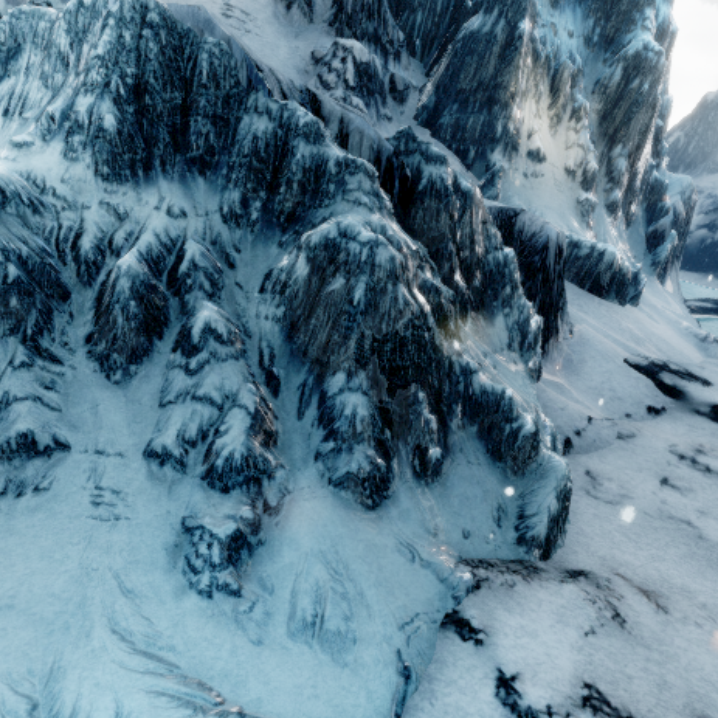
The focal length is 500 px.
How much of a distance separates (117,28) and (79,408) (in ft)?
14.4

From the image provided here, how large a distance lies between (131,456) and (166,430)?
362 mm

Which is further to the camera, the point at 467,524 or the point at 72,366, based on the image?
the point at 467,524

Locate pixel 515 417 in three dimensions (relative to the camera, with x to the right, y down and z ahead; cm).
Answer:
(201, 77, 619)

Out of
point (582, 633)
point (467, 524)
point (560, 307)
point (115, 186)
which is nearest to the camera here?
point (582, 633)

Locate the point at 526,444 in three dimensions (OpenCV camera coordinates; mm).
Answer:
(2115, 1089, 6043)

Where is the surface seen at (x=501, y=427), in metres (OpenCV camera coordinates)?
(1.82, 0.88, 6.14)

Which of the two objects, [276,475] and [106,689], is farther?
[276,475]

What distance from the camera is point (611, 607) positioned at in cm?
480

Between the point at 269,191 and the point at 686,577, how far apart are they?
6959 mm

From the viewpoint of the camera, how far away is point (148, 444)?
4.43 m

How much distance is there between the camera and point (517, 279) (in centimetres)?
893

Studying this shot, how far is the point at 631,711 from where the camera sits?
364cm

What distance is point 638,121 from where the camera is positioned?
18543 millimetres

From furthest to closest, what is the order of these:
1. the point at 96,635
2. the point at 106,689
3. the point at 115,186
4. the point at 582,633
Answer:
1. the point at 115,186
2. the point at 582,633
3. the point at 96,635
4. the point at 106,689

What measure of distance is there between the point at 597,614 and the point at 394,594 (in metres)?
2.16

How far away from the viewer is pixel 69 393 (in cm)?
452

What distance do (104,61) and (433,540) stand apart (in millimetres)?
6339

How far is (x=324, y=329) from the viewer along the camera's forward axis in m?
5.45

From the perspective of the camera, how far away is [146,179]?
6038 millimetres

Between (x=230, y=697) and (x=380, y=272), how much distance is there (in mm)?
4044

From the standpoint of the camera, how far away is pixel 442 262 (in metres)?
7.88
